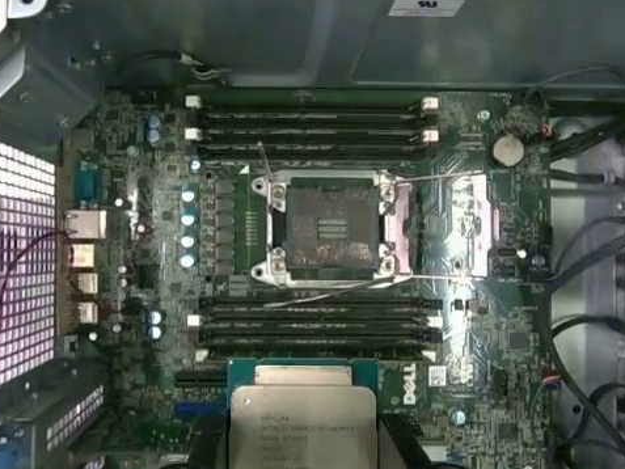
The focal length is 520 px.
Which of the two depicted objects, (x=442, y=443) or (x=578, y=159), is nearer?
(x=442, y=443)

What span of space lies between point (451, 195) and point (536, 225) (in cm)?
6.0

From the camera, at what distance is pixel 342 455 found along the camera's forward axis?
146 millimetres

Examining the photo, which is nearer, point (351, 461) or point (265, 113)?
point (351, 461)

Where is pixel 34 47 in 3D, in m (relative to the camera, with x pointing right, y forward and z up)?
(-0.112, 0.201, 0.076)

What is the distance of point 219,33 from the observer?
0.816 ft

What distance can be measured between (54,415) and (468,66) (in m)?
0.291

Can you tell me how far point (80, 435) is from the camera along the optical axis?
27.0cm

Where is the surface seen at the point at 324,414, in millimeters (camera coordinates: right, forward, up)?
(3, 147, -51)

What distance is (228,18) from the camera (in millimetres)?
229

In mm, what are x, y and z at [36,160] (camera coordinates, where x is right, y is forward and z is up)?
(-147, 265, 40)

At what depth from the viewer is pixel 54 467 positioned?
0.235 m

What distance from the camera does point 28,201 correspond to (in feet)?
0.831

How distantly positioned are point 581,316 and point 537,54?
0.597ft

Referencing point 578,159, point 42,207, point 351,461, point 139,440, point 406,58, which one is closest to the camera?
point 351,461

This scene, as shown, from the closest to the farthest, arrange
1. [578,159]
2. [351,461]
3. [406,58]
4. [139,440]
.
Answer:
[351,461] → [406,58] → [139,440] → [578,159]

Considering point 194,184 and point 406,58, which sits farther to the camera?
point 194,184

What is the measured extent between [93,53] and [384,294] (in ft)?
0.730

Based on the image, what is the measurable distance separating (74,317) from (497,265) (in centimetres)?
27.0

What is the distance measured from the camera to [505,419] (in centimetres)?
34.4

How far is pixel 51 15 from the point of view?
0.209m

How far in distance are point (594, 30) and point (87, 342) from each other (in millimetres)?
324

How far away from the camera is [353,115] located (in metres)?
0.340
